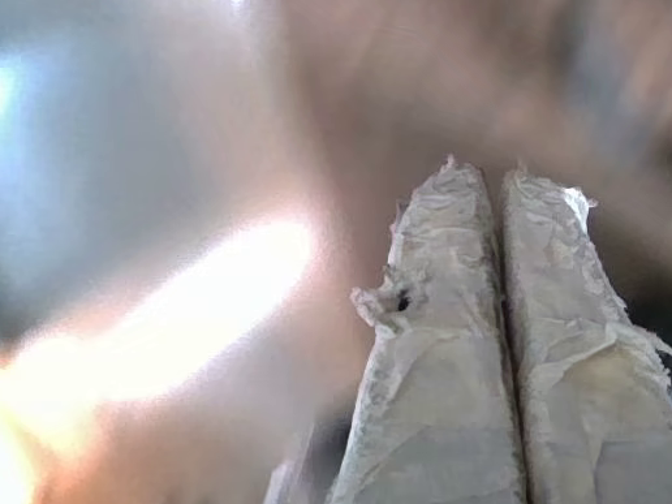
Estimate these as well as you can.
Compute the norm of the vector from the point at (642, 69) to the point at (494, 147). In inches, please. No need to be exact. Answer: My estimate is 5 in.
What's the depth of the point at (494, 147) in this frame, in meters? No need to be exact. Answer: Approximately 0.58 m.
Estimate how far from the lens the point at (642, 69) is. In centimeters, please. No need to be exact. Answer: Around 46 cm.
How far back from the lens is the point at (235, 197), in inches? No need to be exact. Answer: It's roughly 36 in from the lens.
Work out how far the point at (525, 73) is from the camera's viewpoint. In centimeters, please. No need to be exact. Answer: Roughly 53 cm from the viewpoint.
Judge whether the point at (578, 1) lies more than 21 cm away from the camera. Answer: Yes.
